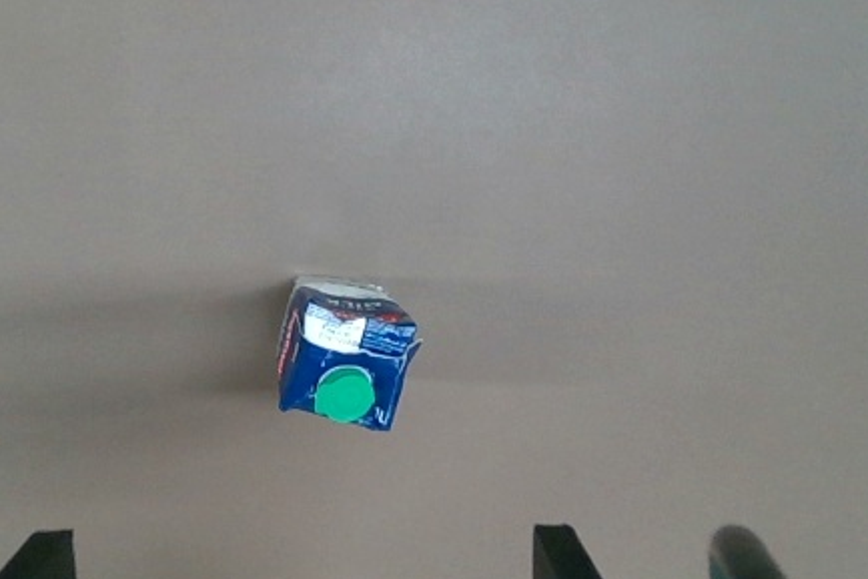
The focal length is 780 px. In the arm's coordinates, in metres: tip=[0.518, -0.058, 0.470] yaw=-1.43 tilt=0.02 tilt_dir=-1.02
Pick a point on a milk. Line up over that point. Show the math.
Milk: at (345, 357)
Spot straight below the gripper: (325, 307)
Gap right in the image ≈ 0.011 m
Gap up in the image ≈ -0.027 m
Image right, in the arm's axes = (cos(yaw), sin(yaw)) = (cos(-1.43), sin(-1.43)) = (0.140, -0.990)
Image up, in the arm's axes = (-sin(yaw), cos(yaw)) = (0.990, 0.140)
Move = gap right · image right + gap up · image up = 0.011 · (0.140, -0.990) + (-0.027) · (0.990, 0.140) = (-0.025, -0.015) m
Goal = tip + move = (0.518, -0.058) + (-0.025, -0.015) = (0.493, -0.073) m
Distance to move = √((-0.025)² + (-0.015)²) = 0.029 m
Lined up to begin with (within 0.02 m)? 0.029 ≥ 0.02, so no
